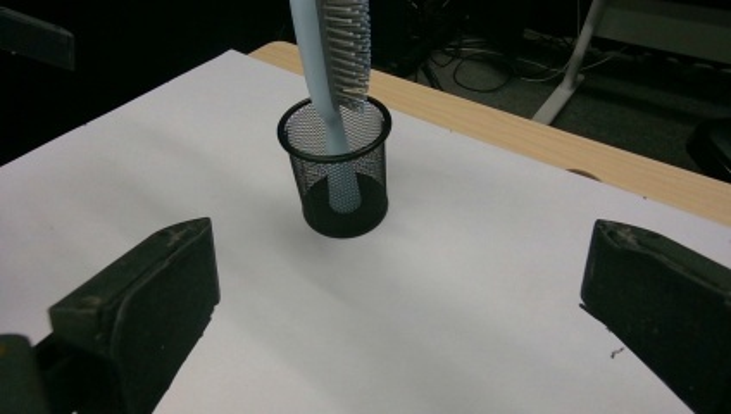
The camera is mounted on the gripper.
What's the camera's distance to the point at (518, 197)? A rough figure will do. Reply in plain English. The point at (518, 197) sits about 36 centimeters away.
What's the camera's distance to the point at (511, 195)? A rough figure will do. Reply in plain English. The point at (511, 195) sits about 36 centimeters away.
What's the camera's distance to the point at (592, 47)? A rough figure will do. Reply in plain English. The point at (592, 47) sits about 173 centimeters away.
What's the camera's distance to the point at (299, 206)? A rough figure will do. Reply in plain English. The point at (299, 206) sits about 37 centimeters away.
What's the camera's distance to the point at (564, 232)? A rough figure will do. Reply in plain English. The point at (564, 232) sits about 33 centimeters away.
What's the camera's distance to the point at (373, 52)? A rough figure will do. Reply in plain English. The point at (373, 52) sits about 174 centimeters away.
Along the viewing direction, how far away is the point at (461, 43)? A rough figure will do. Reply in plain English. Looks like 194 centimeters.
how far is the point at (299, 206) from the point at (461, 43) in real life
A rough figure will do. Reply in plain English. Just about 187 centimeters.
